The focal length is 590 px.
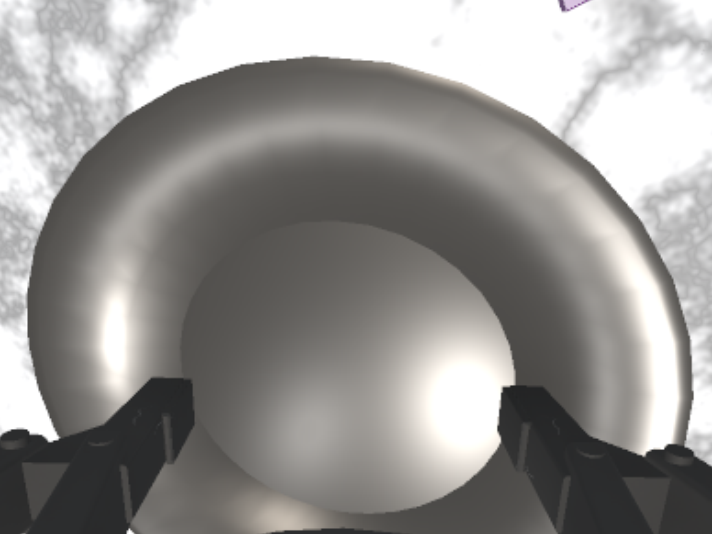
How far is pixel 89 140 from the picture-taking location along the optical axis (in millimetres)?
138

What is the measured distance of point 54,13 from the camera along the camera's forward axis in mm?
129

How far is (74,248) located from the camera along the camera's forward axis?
0.429 feet

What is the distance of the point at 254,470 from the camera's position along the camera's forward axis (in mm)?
161

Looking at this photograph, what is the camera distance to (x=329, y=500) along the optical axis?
0.525ft

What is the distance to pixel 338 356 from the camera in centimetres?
14.3

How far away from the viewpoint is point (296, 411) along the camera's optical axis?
151mm

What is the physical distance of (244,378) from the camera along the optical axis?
5.90 inches

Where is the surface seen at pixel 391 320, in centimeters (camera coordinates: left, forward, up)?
(-0.8, 13.7, -1.3)

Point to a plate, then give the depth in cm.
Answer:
(351, 305), 13.7 cm

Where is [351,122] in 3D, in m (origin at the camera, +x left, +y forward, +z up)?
(0.001, 0.112, 0.026)
